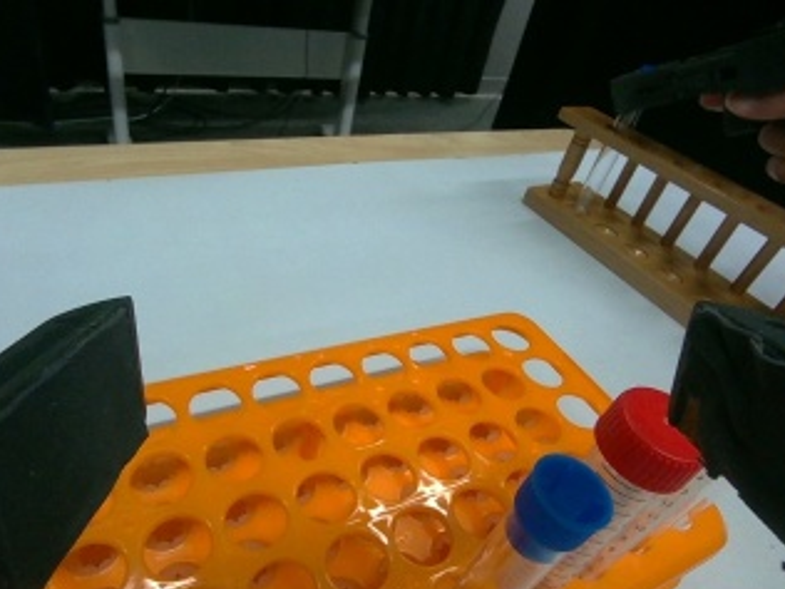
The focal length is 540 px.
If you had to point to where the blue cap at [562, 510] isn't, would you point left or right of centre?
left
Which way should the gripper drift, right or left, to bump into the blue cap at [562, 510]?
right
